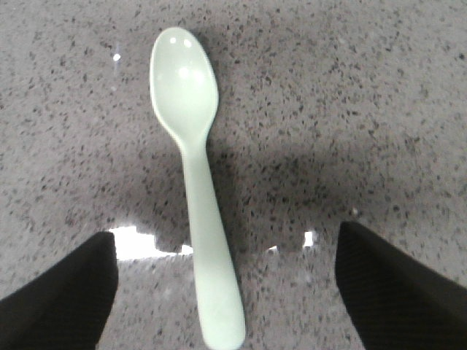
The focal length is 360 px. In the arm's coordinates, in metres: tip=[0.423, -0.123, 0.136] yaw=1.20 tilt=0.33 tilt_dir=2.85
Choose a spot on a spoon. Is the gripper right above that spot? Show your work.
Spoon: at (182, 79)
Spot straight below the gripper: (227, 212)
Gap right in the picture ≈ -0.022 m
Gap up in the picture ≈ 0.065 m
Picture right, in the arm's axes = (cos(yaw), sin(yaw)) = (cos(1.20), sin(1.20)) = (0.362, 0.932)
Picture up, in the arm's axes = (-sin(yaw), cos(yaw)) = (-0.932, 0.362)
Move = gap right × picture right + gap up × picture up = -0.022 × (0.362, 0.932) + 0.065 × (-0.932, 0.362) = (-0.069, 0.003) m
Target = tip + move = (0.423, -0.123) + (-0.069, 0.003) = (0.354, -0.120) m
Length of the move = √((-0.069)² + 0.003²) = 0.069 m
Lined up (within 0.02 m)? 0.069 ≥ 0.02, so no
